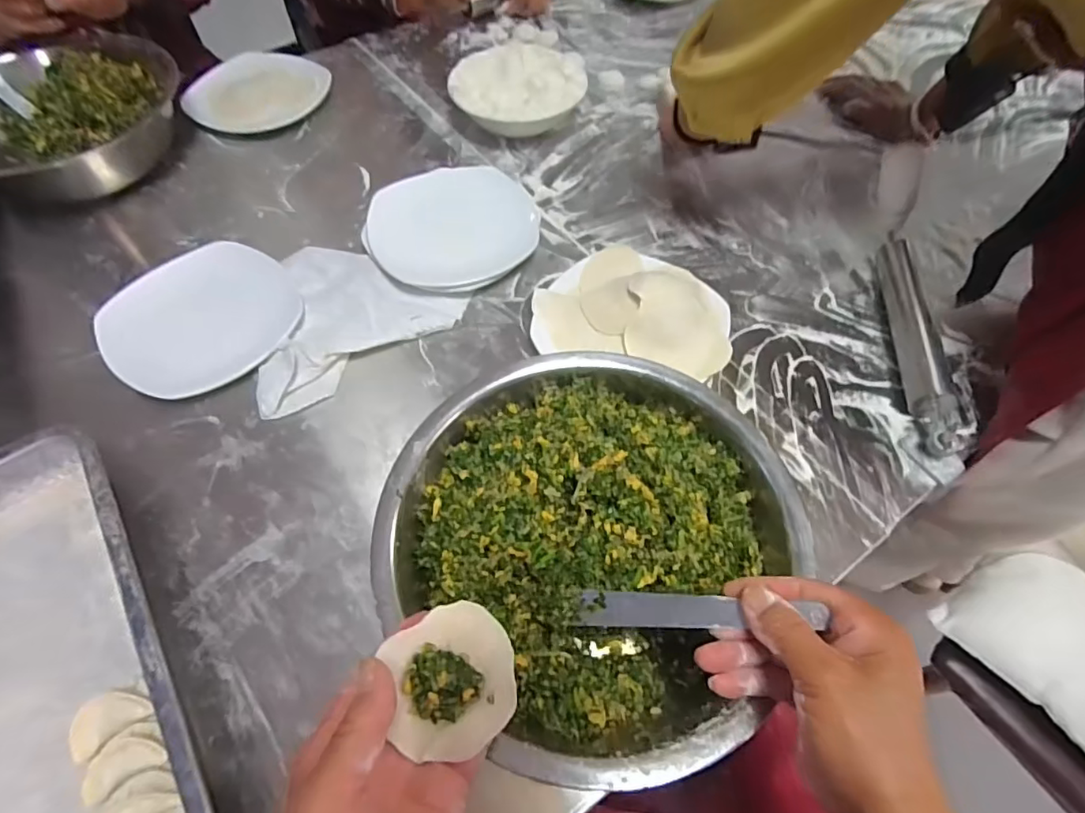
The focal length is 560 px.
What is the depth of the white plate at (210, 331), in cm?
56.5
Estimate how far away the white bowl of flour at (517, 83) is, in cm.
74.2
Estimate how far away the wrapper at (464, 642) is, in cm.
29.1
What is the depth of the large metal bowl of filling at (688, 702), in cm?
40.5
